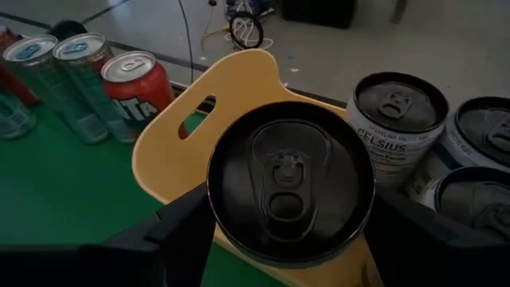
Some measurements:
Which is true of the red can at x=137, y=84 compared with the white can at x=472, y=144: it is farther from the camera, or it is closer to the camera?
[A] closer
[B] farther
B
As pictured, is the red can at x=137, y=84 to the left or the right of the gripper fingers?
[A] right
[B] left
B
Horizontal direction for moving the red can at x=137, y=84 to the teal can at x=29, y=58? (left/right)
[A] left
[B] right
A
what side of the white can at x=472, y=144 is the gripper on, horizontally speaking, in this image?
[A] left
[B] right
A
